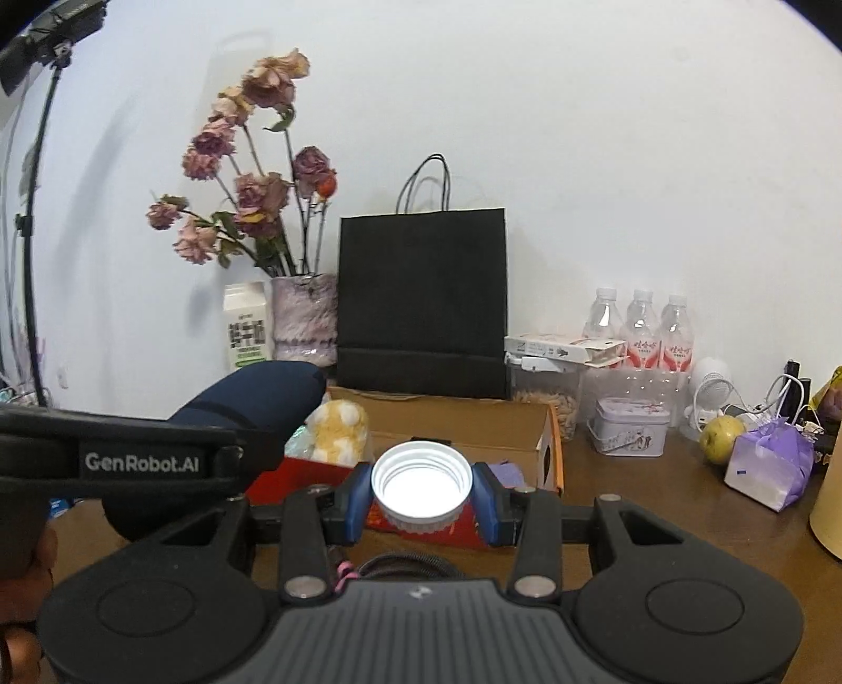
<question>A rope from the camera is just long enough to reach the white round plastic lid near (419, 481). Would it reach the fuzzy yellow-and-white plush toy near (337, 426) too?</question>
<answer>No.</answer>
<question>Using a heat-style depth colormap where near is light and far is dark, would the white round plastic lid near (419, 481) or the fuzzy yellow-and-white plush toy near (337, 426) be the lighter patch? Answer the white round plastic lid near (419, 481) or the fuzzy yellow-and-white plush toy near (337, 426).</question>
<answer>The white round plastic lid.</answer>
